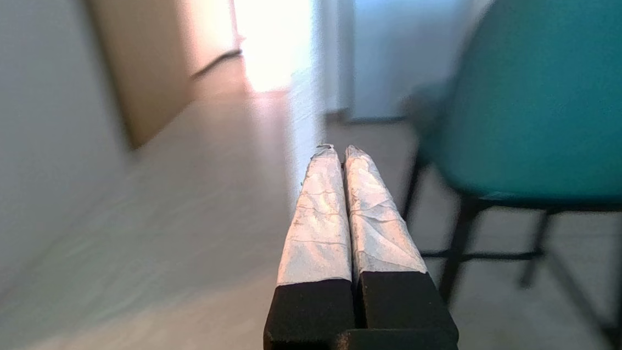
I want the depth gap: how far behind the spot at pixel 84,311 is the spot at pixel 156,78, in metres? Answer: about 1.12m
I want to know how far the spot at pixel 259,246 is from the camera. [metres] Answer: about 1.26m
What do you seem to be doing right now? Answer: Moving through an indoor space
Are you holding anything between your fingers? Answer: No, nothing visible
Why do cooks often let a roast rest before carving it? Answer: Resting helps the meat keep more of its juices when it is cut.
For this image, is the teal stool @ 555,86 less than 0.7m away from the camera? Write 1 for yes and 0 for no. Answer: 1
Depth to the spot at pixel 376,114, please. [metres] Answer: about 2.22m
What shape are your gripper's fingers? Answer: They are long and taper toward the tips.
